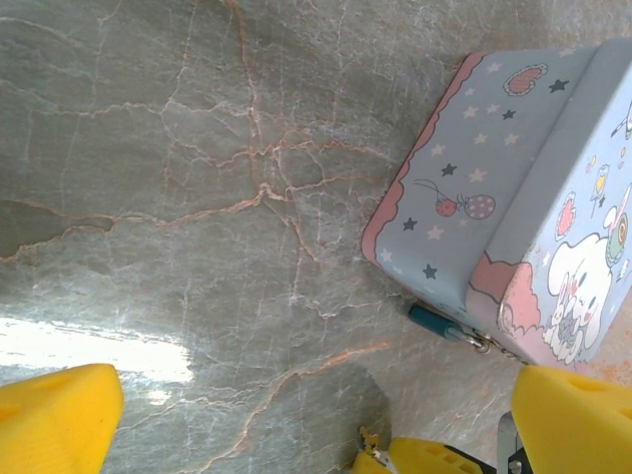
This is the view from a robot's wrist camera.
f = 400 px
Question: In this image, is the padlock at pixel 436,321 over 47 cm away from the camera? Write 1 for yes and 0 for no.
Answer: 0

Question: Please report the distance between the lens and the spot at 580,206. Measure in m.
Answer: 0.156 m

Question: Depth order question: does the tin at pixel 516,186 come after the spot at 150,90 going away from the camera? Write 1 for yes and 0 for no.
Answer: 1

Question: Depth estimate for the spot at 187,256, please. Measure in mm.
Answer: 140 mm

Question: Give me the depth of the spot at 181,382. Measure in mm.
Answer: 154 mm

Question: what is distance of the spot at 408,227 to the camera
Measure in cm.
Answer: 17.8 cm

